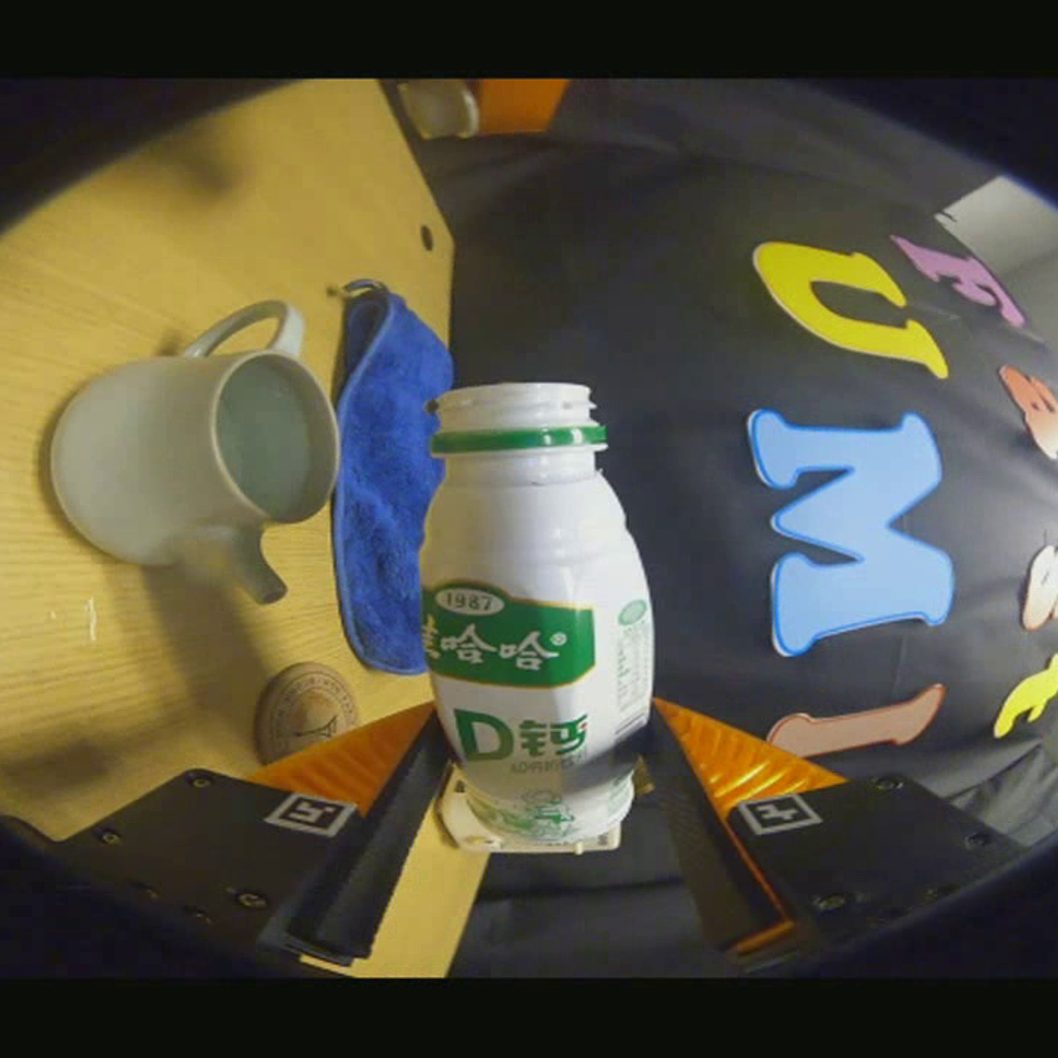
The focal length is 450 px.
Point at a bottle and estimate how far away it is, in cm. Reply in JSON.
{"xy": [537, 600], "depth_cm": 9.3}
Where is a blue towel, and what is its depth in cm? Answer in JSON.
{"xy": [373, 523], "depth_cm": 29.2}
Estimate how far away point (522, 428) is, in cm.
9.1
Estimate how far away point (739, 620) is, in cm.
52.0
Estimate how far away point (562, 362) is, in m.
0.528
